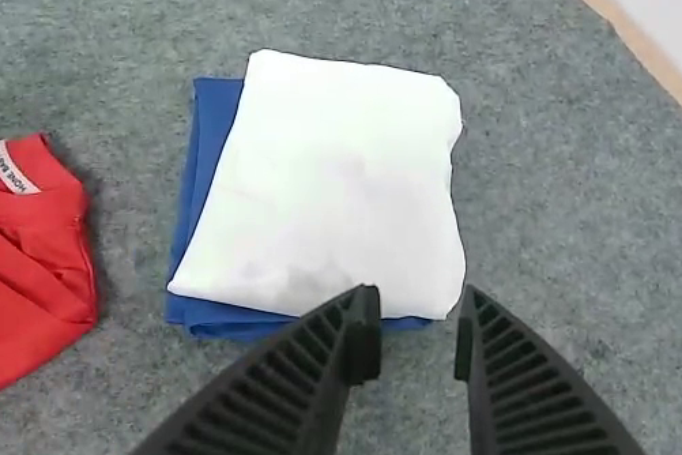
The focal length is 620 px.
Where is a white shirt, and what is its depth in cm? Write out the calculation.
Pixel: (328, 177)
Endpoints: (215, 174), (452, 206)
Apparent size = sqrt((452 - 215)^2 + (206 - 174)^2) = 239 px
Physical size ≈ 11.9 cm
Distance = focal length * physical size / apparent size = 620 * 11.9 / 239 = 30.9 cm
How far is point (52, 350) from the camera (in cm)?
28.1
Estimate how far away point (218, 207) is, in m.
0.30
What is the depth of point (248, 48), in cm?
36.5
